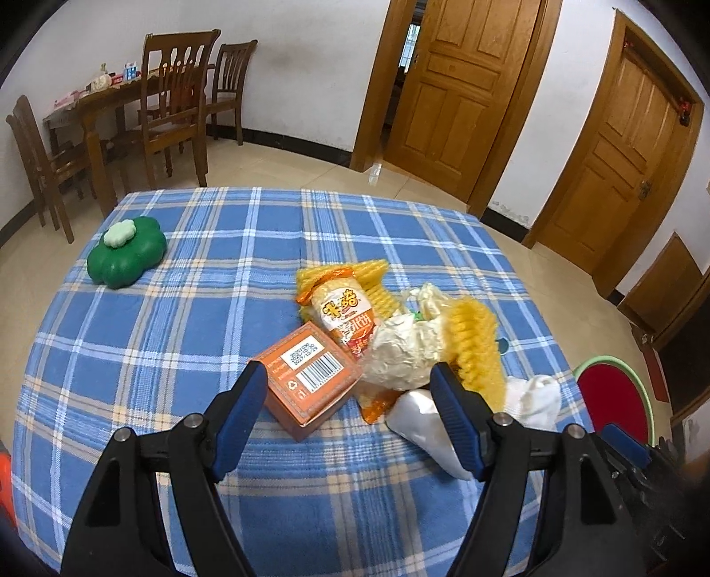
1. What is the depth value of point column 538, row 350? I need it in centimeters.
23.3 cm, roughly.
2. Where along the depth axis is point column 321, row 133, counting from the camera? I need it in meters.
Close to 1.701 m.
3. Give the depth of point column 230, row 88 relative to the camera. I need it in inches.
I'd estimate 60.3 in.
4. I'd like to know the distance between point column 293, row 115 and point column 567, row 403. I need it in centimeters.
About 213.5 cm, straight-line.
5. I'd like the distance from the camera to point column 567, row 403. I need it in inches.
Somewhere near 7.6 in.
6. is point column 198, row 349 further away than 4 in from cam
Yes.
